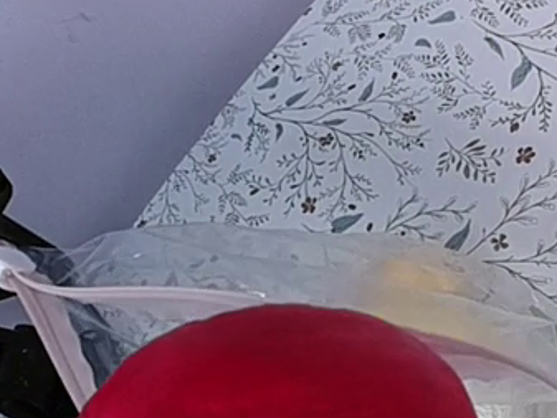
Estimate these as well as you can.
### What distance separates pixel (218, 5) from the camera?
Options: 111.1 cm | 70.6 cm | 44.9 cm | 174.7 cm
70.6 cm

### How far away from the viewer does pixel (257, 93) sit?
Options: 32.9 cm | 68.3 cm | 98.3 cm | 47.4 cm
68.3 cm

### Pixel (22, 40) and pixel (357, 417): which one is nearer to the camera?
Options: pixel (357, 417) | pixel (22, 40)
pixel (357, 417)

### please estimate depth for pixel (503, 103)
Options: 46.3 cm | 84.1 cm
46.3 cm

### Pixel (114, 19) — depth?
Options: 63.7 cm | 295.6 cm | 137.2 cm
63.7 cm

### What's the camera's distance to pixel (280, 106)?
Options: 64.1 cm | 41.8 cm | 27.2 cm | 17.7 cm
64.1 cm

